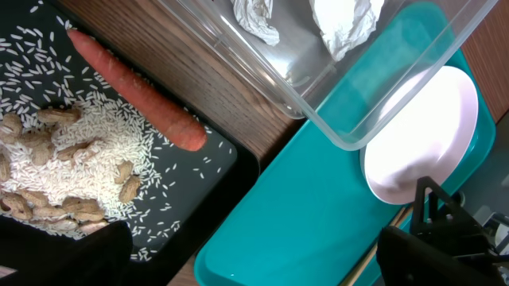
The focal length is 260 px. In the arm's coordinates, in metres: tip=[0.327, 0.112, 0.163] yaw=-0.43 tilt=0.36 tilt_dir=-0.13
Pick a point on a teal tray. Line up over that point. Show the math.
Teal tray: at (294, 237)
Where the gripper would land: (198, 129)
Offset right in the picture ≈ 0.118 m
Offset up in the picture ≈ -0.169 m
Picture right, in the arm's axes = (cos(yaw), sin(yaw)) = (cos(-0.43), sin(-0.43)) = (0.909, -0.417)
Picture up, in the arm's axes = (-sin(yaw), cos(yaw)) = (0.417, 0.909)
Move = offset right · picture right + offset up · picture up = 0.118 · (0.909, -0.417) + (-0.169) · (0.417, 0.909) = (0.037, -0.203) m
New position = tip + move = (0.327, 0.112) + (0.037, -0.203) = (0.364, -0.091) m
Distance to move = √(0.037² + (-0.203)²) = 0.206 m
Lined up to begin with (within 0.02 m)? 0.206 ≥ 0.02, so no
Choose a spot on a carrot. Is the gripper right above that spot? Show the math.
Carrot: at (170, 119)
Where the gripper would land: (198, 129)
Offset right in the picture ≈ -0.021 m
Offset up in the picture ≈ 0.010 m
Picture right, in the arm's axes = (cos(yaw), sin(yaw)) = (cos(-0.43), sin(-0.43)) = (0.909, -0.417)
Picture up, in the arm's axes = (-sin(yaw), cos(yaw)) = (0.417, 0.909)
Move = offset right · picture right + offset up · picture up = -0.021 · (0.909, -0.417) + 0.010 · (0.417, 0.909) = (-0.015, 0.018) m
New position = tip + move = (0.327, 0.112) + (-0.015, 0.018) = (0.312, 0.130) m
Distance to move = √((-0.015)² + 0.018²) = 0.023 m
Lined up (within 0.02 m)? 0.023 ≥ 0.02, so no
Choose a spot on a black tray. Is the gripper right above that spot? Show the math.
Black tray: at (34, 245)
Where the gripper would land: (198, 129)
Offset right in the picture ≈ -0.148 m
Offset up in the picture ≈ -0.100 m
Picture right, in the arm's axes = (cos(yaw), sin(yaw)) = (cos(-0.43), sin(-0.43)) = (0.909, -0.417)
Picture up, in the arm's axes = (-sin(yaw), cos(yaw)) = (0.417, 0.909)
Move = offset right · picture right + offset up · picture up = -0.148 · (0.909, -0.417) + (-0.100) · (0.417, 0.909) = (-0.176, -0.029) m
New position = tip + move = (0.327, 0.112) + (-0.176, -0.029) = (0.151, 0.083) m
Distance to move = √((-0.176)² + (-0.029)²) = 0.178 m
Lined up (within 0.02 m)? 0.178 ≥ 0.02, so no
